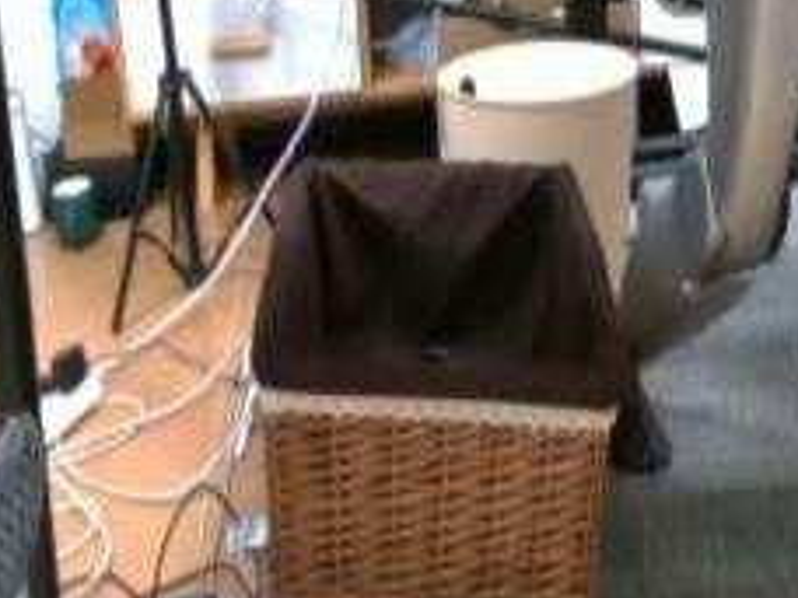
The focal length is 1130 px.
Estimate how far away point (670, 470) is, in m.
1.257
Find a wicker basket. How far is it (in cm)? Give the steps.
Position in the image: (439, 522)
Opposite edges: (276, 505), (600, 531)
Span in the image = sqrt((600 - 276)^2 + (531 - 505)^2) = 325 px
Physical span ≈ 28.7 cm
Distance = focal length * physical span / span in the image = 1130 * 28.7 / 325 = 99.8 cm
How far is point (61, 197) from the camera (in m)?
2.285
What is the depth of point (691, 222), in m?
1.099
